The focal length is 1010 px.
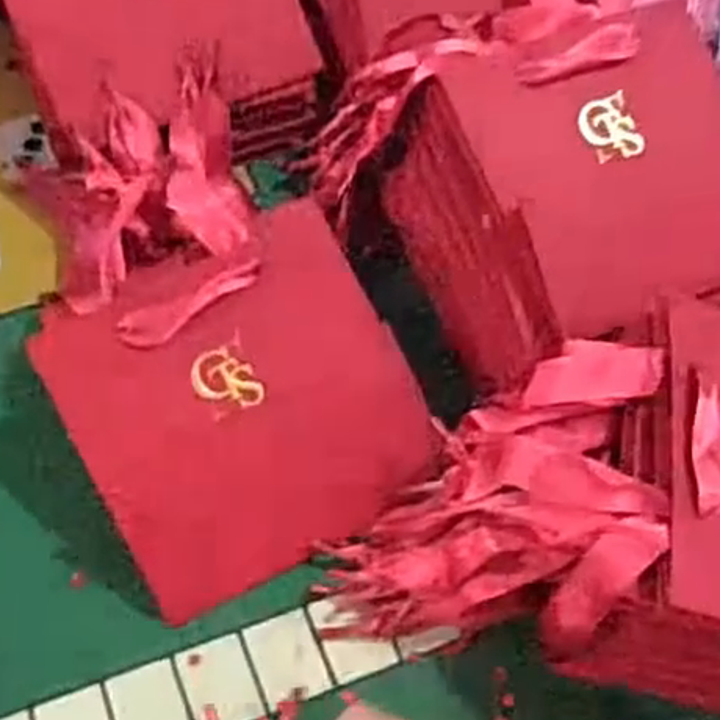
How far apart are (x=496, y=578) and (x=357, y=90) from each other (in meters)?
0.267

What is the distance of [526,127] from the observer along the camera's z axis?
47.7cm

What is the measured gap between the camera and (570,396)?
0.429m

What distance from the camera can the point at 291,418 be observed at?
0.460 metres

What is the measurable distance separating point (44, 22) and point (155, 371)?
0.704 ft

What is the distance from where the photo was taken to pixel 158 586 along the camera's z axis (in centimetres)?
43.3

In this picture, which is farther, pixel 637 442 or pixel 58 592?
pixel 58 592

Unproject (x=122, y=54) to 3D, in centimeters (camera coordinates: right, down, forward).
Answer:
(-12.2, -15.6, 53.4)

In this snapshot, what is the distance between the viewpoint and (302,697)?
0.427 metres

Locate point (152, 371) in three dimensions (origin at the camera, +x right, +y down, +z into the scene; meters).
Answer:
(-0.089, 0.006, 0.439)

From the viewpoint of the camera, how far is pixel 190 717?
42.2 cm

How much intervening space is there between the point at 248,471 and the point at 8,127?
0.915ft

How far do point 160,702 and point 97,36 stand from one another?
0.334 meters

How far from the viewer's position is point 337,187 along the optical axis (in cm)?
55.1

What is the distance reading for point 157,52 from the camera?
538 millimetres

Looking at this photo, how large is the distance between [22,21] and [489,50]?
0.792ft

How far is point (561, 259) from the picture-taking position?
46.1 centimetres

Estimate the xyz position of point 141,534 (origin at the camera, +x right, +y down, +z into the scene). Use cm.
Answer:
(-9.4, 7.6, 43.2)

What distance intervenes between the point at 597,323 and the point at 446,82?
132 mm
